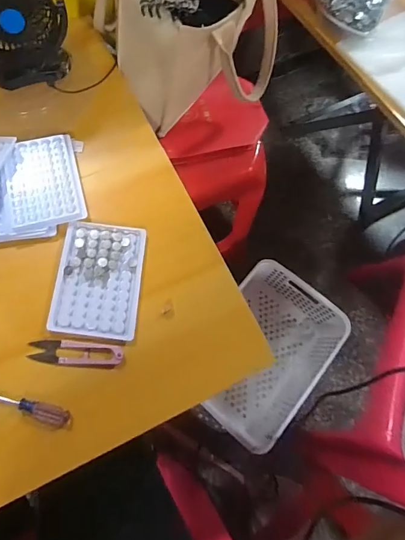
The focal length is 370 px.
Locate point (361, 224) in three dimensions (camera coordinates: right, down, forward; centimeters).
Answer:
(41.6, -13.9, 108.8)

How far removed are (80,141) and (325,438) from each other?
2.197 ft

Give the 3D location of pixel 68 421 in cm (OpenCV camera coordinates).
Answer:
(-14.0, 14.7, 40.3)

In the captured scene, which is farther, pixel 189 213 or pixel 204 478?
pixel 204 478

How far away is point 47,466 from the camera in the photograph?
1.297 ft

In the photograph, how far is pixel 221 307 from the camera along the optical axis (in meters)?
0.449

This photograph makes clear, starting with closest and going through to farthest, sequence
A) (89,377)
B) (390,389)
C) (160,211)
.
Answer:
(89,377) → (160,211) → (390,389)

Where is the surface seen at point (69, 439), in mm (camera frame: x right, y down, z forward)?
(-138, 165, 405)

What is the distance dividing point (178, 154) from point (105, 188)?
0.141 m

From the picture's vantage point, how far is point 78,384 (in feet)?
1.364

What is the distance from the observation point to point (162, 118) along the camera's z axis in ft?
1.749

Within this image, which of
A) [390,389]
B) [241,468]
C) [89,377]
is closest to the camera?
[89,377]

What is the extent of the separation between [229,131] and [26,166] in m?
0.320

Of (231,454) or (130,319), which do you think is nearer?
(130,319)

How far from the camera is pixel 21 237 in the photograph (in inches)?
16.73

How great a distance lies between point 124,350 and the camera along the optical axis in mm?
429

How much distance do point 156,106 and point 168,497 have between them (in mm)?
539

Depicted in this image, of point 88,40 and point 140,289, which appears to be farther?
point 88,40

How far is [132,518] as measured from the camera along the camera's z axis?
1.852 feet

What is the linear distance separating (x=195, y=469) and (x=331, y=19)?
89.5cm

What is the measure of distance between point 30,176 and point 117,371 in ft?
0.834

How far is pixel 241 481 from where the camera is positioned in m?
0.927

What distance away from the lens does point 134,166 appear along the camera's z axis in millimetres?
487
